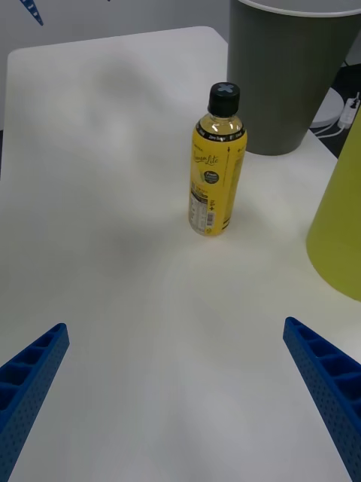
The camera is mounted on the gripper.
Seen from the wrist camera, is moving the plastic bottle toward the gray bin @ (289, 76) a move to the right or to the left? right
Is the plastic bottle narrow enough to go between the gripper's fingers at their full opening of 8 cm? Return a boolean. true
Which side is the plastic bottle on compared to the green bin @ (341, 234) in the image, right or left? left
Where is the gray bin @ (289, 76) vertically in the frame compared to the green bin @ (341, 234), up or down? up
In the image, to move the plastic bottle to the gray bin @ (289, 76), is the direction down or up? up
